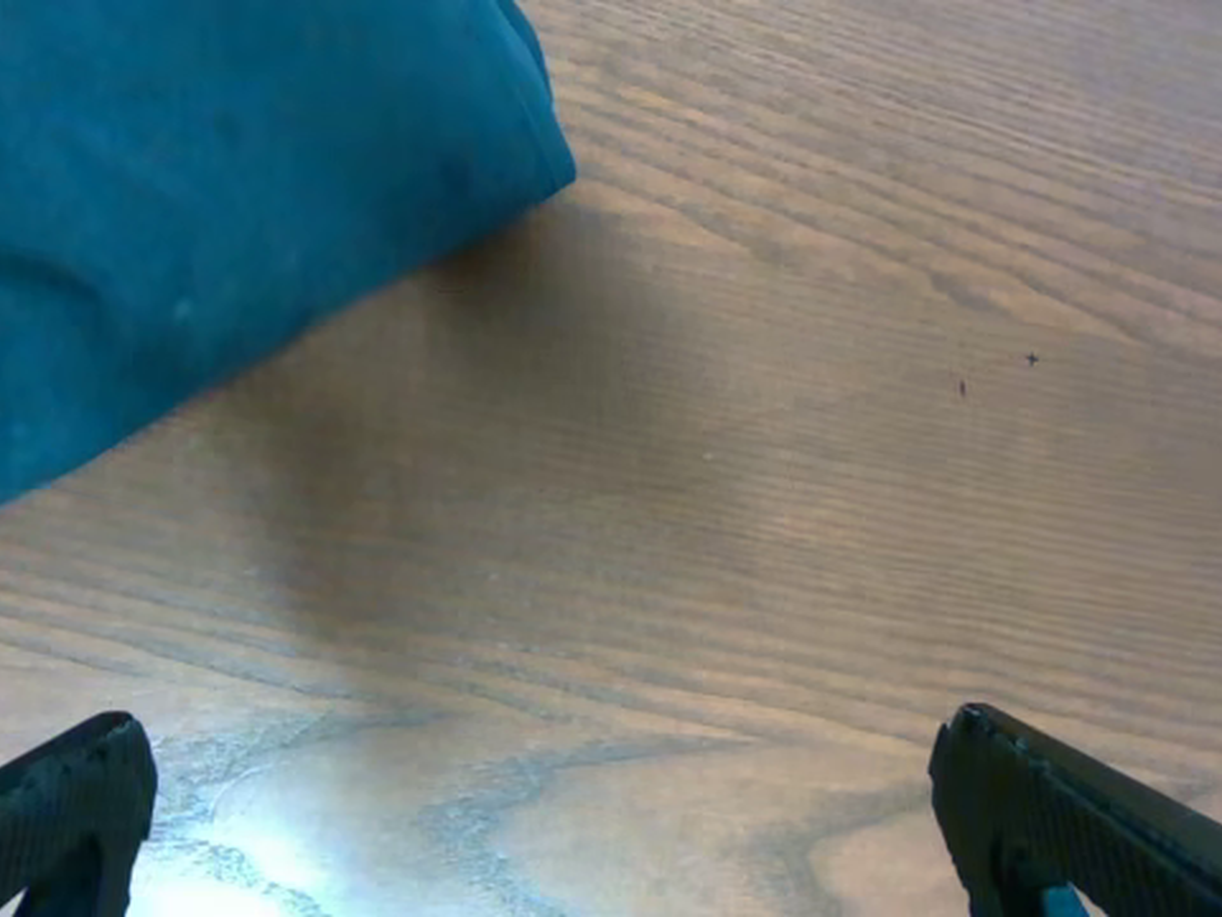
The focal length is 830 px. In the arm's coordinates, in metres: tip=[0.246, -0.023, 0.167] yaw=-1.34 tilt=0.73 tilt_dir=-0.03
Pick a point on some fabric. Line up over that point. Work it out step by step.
Fabric: at (72, 192)
Going straight down, the gripper lands at: (414, 694)
Error right in the image ≈ -0.095 m
Error up in the image ≈ 0.121 m
Image right, in the arm's axes = (cos(yaw), sin(yaw)) = (cos(-1.34), sin(-1.34)) = (0.229, -0.973)
Image up, in the arm's axes = (-sin(yaw), cos(yaw)) = (0.973, 0.229)
Move = error right * image right + error up * image up = -0.095 * (0.229, -0.973) + 0.121 * (0.973, 0.229) = (0.096, 0.120) m
Target = tip + move = (0.246, -0.023) + (0.096, 0.120) = (0.342, 0.097) m
Length of the move = sqrt(0.096^2 + 0.120^2) = 0.154 m
Lined up before the move (within 0.02 m)? 0.154 >= 0.02, so no
